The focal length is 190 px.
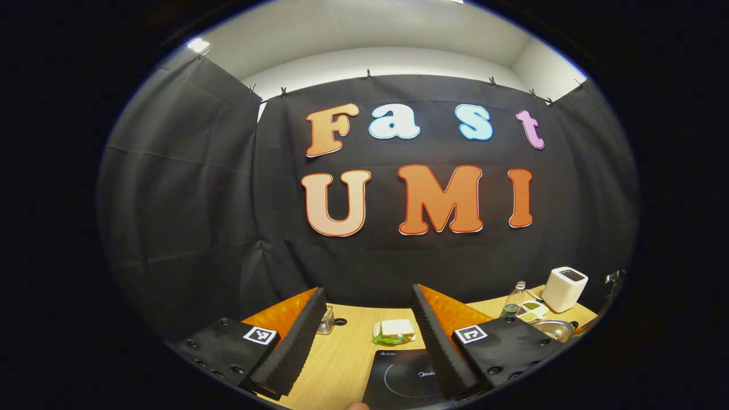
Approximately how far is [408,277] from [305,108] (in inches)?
43.22

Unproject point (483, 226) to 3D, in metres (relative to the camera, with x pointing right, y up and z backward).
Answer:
(0.509, -0.100, -0.654)

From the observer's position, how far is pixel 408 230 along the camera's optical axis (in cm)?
71.2

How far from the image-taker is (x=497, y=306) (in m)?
0.487

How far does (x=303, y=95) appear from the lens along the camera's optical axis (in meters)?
0.850

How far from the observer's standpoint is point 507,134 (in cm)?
61.8

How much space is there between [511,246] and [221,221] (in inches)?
49.95

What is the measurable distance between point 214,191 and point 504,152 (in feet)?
4.192

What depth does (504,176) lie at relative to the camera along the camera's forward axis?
2.067 ft

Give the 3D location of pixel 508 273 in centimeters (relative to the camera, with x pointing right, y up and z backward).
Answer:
(68.4, -36.5, -60.0)

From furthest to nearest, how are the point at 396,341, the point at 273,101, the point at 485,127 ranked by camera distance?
the point at 273,101 > the point at 485,127 > the point at 396,341

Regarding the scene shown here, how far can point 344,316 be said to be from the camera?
24.93 inches

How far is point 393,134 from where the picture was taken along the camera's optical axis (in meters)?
0.742

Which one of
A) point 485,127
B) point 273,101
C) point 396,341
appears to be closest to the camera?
point 396,341

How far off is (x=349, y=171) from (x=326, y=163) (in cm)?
12.9

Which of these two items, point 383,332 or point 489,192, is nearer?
point 383,332

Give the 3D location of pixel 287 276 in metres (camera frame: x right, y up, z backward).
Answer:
(-0.386, -0.404, -0.796)

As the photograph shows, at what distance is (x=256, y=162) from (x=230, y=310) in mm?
858

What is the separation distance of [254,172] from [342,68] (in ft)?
3.225

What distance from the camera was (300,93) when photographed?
856 millimetres

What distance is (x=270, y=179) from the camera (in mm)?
865

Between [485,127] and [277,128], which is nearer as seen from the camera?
[485,127]
